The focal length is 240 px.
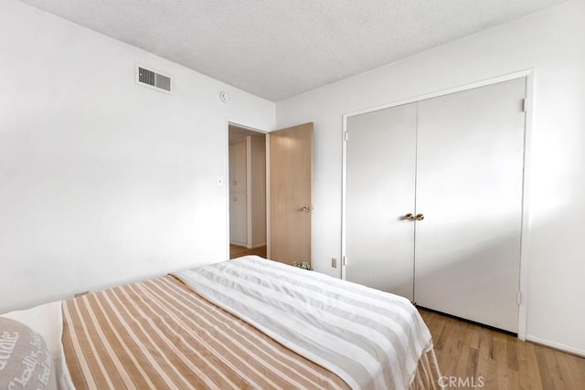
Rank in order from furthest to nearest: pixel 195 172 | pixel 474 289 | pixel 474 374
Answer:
1. pixel 195 172
2. pixel 474 289
3. pixel 474 374

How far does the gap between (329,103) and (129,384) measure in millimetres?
2971

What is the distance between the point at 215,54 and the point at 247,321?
2332 mm

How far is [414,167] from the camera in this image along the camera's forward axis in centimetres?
233

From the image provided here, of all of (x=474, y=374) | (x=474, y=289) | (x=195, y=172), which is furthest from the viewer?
(x=195, y=172)

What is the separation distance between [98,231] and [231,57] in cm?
196

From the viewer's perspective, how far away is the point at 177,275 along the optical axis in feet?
5.38

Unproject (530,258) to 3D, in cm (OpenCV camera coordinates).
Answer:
(182, 48, 182)

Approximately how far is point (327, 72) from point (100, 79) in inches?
83.6

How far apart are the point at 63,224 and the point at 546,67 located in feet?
12.3

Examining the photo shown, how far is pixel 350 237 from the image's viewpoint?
9.21ft

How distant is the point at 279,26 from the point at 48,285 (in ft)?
8.53

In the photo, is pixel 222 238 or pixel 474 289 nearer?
pixel 474 289

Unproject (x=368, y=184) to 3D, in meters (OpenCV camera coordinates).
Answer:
(0.85, -0.12, 2.64)

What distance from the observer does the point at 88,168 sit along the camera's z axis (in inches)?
74.1

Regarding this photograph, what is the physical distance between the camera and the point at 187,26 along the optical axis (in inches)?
74.2

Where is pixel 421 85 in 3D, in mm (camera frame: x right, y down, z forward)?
(1242, -1053, 2285)

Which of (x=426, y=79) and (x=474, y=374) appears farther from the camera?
(x=426, y=79)

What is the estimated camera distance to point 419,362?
1.07 m

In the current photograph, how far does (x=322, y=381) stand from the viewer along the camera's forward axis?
72 cm

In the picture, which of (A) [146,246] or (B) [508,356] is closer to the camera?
(B) [508,356]

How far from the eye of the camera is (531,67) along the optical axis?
1794 millimetres

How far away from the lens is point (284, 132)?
128 inches
